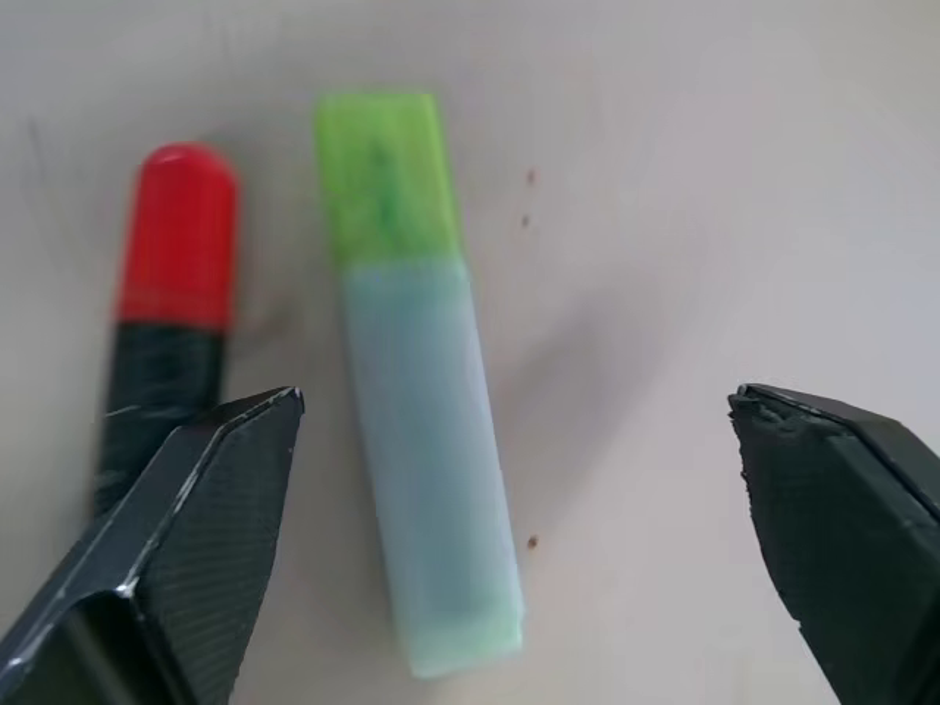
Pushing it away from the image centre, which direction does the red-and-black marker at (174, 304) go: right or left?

left

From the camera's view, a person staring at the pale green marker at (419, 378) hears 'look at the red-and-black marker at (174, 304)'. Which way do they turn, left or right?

left

